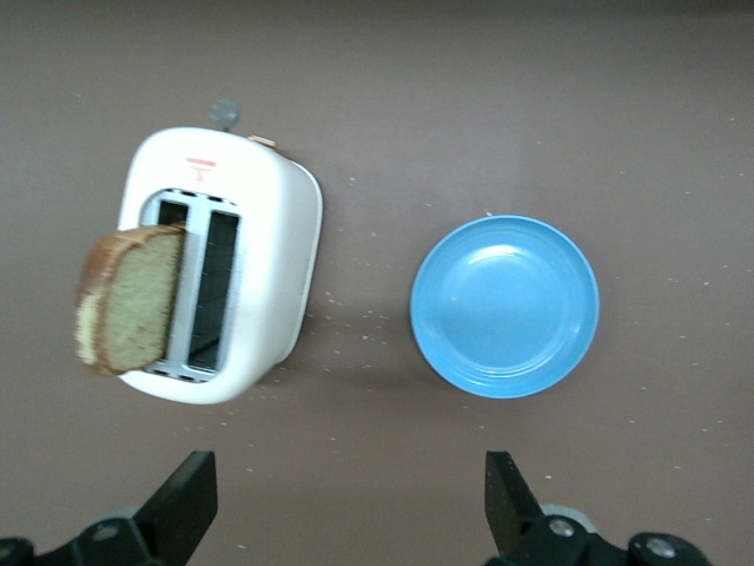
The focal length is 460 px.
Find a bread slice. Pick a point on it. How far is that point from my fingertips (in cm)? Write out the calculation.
Where the fingertips would meet: at (352, 461), depth ≈ 16.4 cm
Bread slice: at (130, 277), depth ≈ 30.4 cm
Forward = object depth − fingertip depth = 30.4 − 16.4 = 14.0 cm
Right of the fingertips ≈ -15.8 cm
Down from the fingertips ≈ -6.9 cm
Straight-line distance = √(forward² + right² + down²) = √(14.0² + (-15.8)² + (-6.9)²) = 22.2 cm
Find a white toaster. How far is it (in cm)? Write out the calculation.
Location: (247, 203)
Edges: (186, 402), (236, 134)
Span in the image = √((236 − 186)² + (402 − 134)²) = 273 px
True span ≈ 21.6 cm
Depth = focal length × true span / span in the image = 460 × 21.6 / 273 = 36.4 cm
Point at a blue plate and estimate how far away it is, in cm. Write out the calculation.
Location: (507, 294)
Edges: (410, 307), (599, 307)
Span in the image = 599 − 410 = 189 px
True span ≈ 19.7 cm
Depth = focal length × true span / span in the image = 460 × 19.7 / 189 = 47.9 cm
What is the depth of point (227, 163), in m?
0.345
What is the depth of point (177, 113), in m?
0.500
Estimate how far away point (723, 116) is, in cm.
47.7
